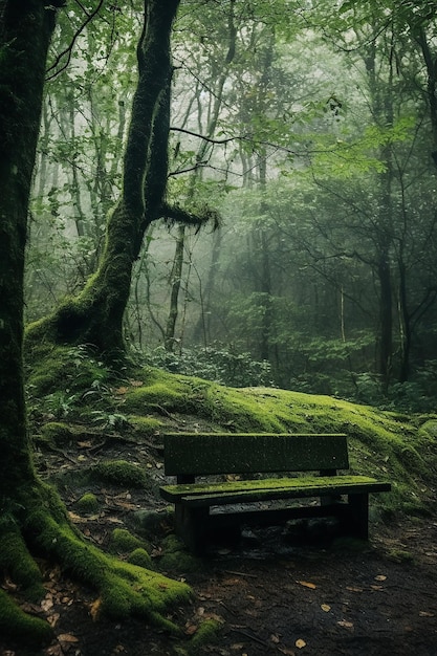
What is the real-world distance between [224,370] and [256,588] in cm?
982

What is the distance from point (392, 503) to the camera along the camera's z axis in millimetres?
6359

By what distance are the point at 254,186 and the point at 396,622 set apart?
22102 millimetres

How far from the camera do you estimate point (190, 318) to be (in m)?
26.5

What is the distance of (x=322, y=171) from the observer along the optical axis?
971 cm

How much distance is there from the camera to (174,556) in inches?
158

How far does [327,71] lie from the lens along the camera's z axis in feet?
73.4

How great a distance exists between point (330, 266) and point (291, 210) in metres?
2.88

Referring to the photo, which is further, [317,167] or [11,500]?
[317,167]

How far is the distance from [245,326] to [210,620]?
2023cm

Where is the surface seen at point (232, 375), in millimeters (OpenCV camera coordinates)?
(373, 1304, 13438)

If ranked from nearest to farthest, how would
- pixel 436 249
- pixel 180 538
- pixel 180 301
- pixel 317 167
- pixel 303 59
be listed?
pixel 180 538 → pixel 317 167 → pixel 436 249 → pixel 303 59 → pixel 180 301

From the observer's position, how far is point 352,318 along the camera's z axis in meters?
20.9

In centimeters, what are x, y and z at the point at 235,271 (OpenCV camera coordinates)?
(90, -300, 2625)

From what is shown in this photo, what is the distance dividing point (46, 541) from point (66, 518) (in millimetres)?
343

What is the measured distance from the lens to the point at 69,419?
6.03 m

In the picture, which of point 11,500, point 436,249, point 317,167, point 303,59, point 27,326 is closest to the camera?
point 11,500

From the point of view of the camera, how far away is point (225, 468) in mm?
4574

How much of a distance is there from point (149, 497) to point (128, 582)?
177cm

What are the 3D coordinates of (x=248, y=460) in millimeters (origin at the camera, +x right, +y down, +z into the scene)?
(294, 1280, 4746)

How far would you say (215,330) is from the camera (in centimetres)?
2522

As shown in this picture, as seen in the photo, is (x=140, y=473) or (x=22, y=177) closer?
(x=22, y=177)

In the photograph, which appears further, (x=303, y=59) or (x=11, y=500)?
(x=303, y=59)
